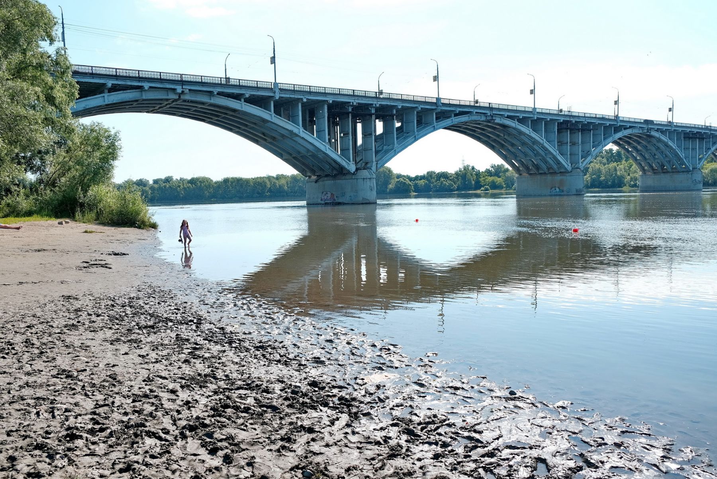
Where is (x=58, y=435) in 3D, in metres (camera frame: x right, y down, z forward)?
(-2.43, 1.59, 4.55)

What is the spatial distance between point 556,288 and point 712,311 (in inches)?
121

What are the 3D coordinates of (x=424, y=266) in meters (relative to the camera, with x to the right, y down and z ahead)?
(1.91, 0.78, 16.20)

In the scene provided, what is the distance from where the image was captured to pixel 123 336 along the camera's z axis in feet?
25.4

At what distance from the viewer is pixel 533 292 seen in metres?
11.7

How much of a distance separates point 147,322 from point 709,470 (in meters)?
7.33

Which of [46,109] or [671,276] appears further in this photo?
[46,109]

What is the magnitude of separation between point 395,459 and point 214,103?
171ft

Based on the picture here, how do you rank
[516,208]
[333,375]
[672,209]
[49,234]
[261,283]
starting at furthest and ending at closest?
[516,208], [672,209], [49,234], [261,283], [333,375]

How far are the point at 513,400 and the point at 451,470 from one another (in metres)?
1.62

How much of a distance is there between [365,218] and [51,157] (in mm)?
21799

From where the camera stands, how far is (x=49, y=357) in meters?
6.58

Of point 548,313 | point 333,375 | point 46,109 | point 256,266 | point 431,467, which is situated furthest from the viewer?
point 46,109

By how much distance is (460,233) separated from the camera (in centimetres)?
2770

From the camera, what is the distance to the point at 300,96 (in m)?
59.1

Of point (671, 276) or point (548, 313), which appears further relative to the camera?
point (671, 276)

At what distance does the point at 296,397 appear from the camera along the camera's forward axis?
5527 millimetres

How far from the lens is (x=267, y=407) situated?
528 centimetres

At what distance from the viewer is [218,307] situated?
1018 cm

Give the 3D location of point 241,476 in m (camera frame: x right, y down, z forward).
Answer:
(-0.84, 1.71, 4.05)

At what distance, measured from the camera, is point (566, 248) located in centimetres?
2012

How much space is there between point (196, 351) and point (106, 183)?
33.3 metres

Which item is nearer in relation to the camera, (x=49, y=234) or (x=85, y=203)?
(x=49, y=234)
